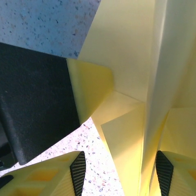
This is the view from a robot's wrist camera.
### Give the distance from the end effector fingertips to the paper plane near (183, 61).
The paper plane near (183, 61) lies roughly 7.3 cm from the fingertips.

### Give the distance from the end effector fingertips to the black housing near (28, 102).
The black housing near (28, 102) lies roughly 5.8 cm from the fingertips.

